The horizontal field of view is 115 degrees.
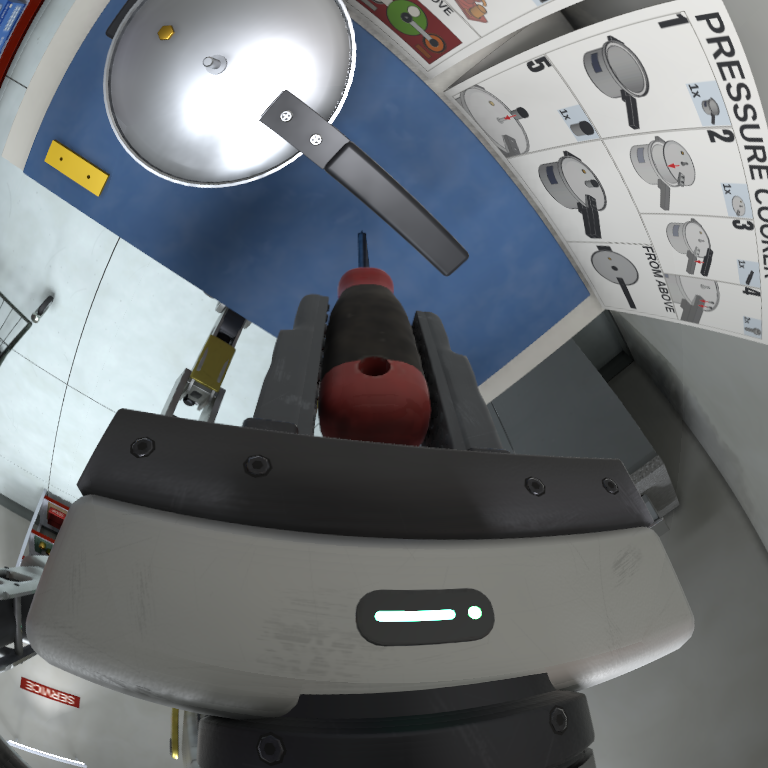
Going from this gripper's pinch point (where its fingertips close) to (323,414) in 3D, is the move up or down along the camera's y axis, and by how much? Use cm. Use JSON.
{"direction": "down", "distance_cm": 3.2}

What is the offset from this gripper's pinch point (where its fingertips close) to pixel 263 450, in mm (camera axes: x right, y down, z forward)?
(-14, 35, -89)

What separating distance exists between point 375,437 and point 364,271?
92 mm

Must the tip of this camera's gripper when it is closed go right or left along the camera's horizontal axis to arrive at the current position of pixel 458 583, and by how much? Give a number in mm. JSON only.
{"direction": "right", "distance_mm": 17}

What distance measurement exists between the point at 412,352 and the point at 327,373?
2.7 cm

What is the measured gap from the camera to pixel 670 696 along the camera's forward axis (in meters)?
0.810

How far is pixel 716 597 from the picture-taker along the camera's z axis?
907 mm

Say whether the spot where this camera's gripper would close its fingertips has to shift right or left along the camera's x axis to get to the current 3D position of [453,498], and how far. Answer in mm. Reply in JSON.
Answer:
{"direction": "right", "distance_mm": 18}

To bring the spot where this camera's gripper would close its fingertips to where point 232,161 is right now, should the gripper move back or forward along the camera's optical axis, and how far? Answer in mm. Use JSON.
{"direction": "forward", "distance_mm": 96}

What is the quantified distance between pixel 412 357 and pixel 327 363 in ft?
0.082

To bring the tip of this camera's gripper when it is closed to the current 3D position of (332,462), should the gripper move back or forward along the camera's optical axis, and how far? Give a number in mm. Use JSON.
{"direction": "back", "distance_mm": 88}

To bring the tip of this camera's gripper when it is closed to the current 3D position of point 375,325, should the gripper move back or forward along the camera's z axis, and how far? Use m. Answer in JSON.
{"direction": "back", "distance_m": 0.030}

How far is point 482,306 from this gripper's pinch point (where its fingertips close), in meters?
0.393

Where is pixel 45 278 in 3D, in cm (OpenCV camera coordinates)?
(-141.6, -44.1, 110.5)

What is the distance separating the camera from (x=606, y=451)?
1122mm

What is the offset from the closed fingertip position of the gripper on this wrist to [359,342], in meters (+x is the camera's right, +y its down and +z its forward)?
(-0.001, 0.012, -0.039)

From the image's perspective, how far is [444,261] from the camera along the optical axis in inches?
12.06

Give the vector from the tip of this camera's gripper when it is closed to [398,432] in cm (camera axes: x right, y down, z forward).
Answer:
(1.0, 3.7, -5.0)

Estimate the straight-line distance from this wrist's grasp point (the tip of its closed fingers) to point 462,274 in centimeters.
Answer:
35.8

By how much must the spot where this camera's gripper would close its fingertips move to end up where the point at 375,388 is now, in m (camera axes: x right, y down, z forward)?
(0.004, 0.025, -0.054)
